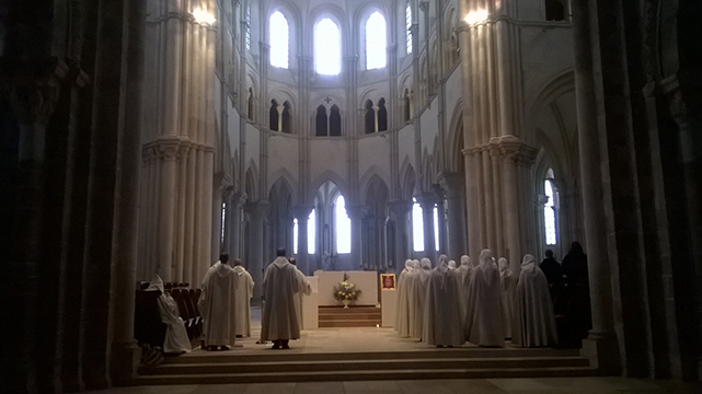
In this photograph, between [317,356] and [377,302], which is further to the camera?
[377,302]

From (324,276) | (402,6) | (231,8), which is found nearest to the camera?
(324,276)

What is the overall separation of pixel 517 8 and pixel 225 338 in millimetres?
14478

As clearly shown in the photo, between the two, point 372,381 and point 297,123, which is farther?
point 297,123

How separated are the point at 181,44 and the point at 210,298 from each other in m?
9.64

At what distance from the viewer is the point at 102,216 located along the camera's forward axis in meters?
9.42

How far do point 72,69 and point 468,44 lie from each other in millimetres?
14115

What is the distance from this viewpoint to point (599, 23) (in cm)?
1077

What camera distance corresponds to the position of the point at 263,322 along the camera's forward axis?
487 inches

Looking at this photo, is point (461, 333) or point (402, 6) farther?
point (402, 6)

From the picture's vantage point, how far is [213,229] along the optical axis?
2364cm

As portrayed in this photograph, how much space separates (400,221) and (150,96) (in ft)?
56.8

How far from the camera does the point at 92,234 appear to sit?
934 centimetres

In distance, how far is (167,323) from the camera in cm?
1124

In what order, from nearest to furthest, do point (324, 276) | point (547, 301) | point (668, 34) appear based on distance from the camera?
1. point (668, 34)
2. point (547, 301)
3. point (324, 276)

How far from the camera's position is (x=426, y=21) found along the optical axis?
28.3 m

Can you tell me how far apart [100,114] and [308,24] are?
88.6 feet

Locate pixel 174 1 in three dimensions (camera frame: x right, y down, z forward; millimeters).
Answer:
(-5439, -6030, 19078)

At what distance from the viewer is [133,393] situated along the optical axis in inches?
341

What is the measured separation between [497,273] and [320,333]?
17.6 feet

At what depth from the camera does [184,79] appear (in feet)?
61.9

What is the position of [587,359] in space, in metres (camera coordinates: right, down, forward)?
(4.00, 2.75, 10.45)

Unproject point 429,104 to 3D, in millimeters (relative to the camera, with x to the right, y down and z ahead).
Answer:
(3560, -4178, 27922)
